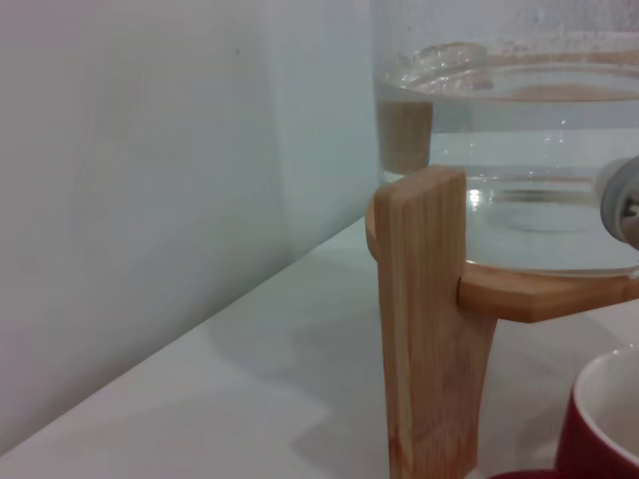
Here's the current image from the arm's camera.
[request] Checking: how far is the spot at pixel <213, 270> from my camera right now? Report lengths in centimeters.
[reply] 41.5 centimetres
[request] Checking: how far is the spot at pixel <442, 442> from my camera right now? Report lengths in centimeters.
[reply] 24.6 centimetres
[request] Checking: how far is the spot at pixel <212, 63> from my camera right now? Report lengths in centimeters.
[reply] 37.1 centimetres
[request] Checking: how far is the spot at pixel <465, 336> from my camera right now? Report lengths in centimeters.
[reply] 23.4 centimetres
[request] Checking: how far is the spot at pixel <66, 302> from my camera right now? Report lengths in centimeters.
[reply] 33.2 centimetres
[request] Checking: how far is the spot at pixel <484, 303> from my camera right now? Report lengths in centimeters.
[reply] 21.7 centimetres
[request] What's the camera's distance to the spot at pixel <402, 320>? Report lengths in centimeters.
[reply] 21.1 centimetres
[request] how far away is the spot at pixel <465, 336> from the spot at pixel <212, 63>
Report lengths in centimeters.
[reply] 23.3 centimetres
